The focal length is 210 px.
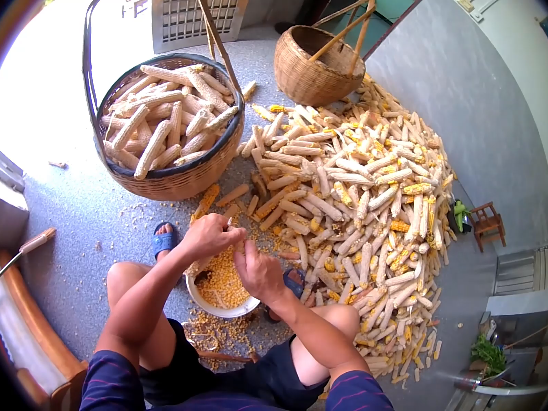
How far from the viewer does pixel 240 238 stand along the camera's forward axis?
1.285 feet

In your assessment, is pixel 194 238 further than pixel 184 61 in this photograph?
No

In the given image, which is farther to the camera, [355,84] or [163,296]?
[355,84]

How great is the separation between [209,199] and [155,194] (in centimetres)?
33.5

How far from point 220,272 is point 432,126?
2.167 metres

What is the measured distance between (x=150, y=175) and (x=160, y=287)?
0.921ft

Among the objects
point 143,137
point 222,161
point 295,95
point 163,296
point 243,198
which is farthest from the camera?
point 295,95

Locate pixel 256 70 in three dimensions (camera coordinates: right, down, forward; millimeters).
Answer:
(-130, -893, 1190)

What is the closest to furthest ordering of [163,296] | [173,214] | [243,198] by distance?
[163,296] < [173,214] < [243,198]

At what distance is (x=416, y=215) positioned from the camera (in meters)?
0.732

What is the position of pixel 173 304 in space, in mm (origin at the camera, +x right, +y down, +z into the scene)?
(-417, 396, 721)

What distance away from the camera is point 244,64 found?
1.174 m

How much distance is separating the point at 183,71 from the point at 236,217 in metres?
0.636

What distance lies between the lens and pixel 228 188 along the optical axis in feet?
3.078

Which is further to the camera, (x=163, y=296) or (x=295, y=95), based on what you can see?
(x=295, y=95)

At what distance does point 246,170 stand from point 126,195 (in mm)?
588

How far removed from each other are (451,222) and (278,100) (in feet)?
5.793

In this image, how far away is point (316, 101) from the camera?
1071 millimetres

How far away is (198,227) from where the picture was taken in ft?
1.187

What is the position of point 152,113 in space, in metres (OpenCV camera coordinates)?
(-0.357, -0.264, 0.493)

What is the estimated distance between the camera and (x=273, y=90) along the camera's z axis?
1180mm

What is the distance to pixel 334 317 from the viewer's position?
1.406 ft

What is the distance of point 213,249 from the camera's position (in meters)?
0.346
